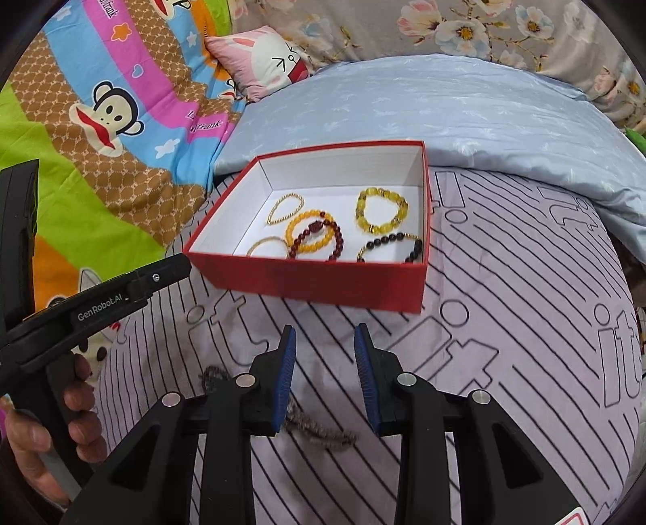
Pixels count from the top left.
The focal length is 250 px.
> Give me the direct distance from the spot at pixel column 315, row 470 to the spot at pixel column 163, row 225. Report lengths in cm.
About 48.5 cm.
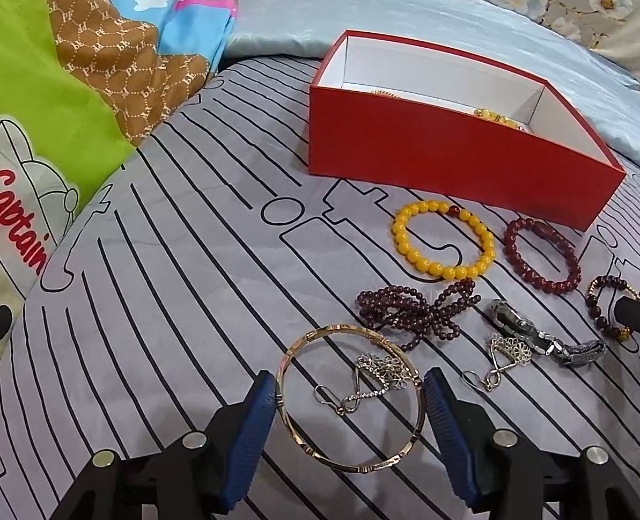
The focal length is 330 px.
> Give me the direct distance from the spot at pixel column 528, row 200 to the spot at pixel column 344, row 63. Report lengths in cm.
About 23.0 cm.
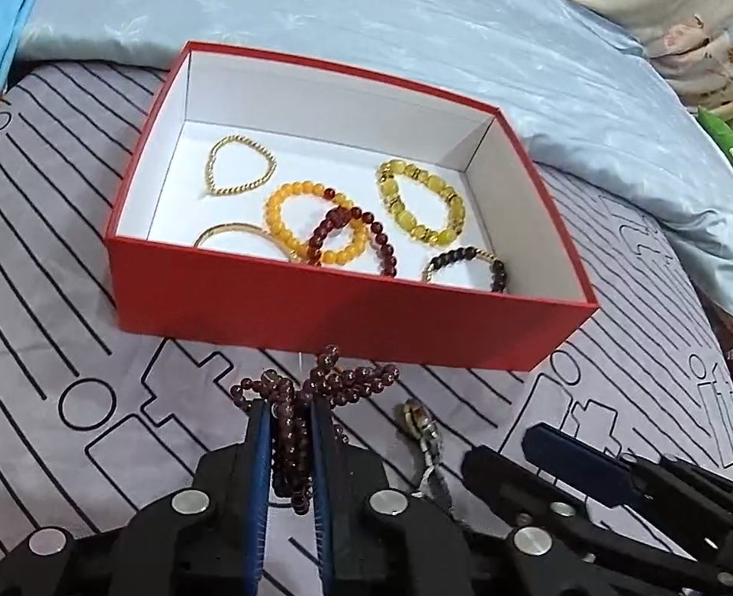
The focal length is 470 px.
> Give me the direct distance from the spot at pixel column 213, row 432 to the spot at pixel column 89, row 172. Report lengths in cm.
About 18.0 cm.
